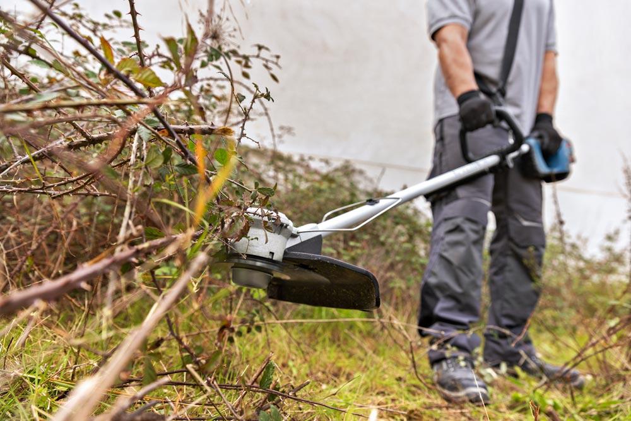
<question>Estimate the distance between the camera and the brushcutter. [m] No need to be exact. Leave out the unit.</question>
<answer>1.9</answer>
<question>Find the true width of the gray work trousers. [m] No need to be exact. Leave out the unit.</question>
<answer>0.4</answer>
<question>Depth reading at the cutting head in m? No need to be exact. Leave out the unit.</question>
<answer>1.9</answer>
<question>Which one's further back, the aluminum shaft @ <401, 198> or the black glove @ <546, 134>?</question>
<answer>black glove</answer>
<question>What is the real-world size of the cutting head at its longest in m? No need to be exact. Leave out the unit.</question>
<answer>0.4</answer>
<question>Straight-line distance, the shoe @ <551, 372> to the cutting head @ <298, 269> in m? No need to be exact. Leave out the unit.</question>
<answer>1.5</answer>
